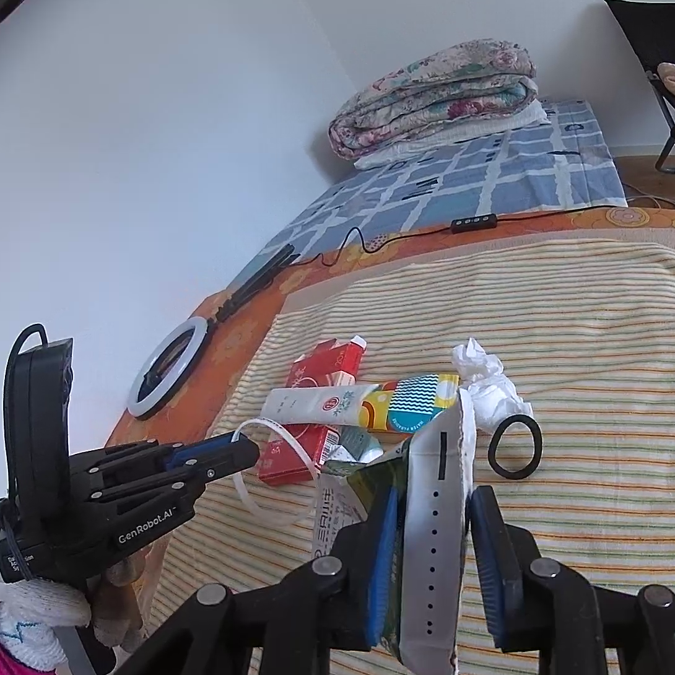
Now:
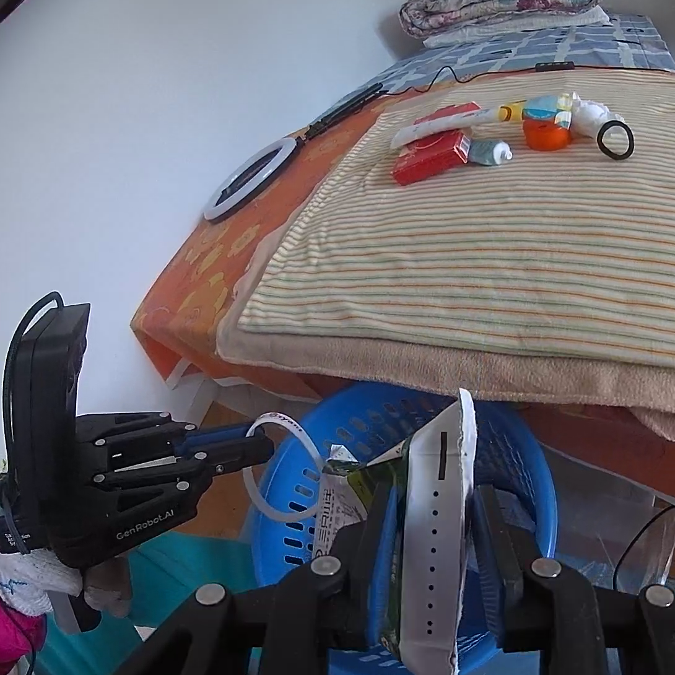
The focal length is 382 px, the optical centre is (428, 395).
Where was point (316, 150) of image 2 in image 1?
[222, 347]
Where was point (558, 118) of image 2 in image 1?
hidden
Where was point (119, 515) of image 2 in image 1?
on the gripper
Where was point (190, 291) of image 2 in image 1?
hidden
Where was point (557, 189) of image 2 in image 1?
hidden
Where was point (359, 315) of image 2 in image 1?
out of view
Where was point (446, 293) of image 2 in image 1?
out of view
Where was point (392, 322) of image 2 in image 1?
out of view
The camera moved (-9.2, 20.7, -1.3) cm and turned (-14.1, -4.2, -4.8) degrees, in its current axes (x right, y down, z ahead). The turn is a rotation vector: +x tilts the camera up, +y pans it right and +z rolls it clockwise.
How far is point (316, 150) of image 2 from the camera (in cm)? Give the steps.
Same point in image 1: (222, 347)
Lens distortion: too large to triangulate
Depth ≈ 59.9 cm
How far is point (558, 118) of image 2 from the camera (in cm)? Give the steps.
Same point in image 1: hidden, so can't triangulate
Depth ≈ 26.0 cm
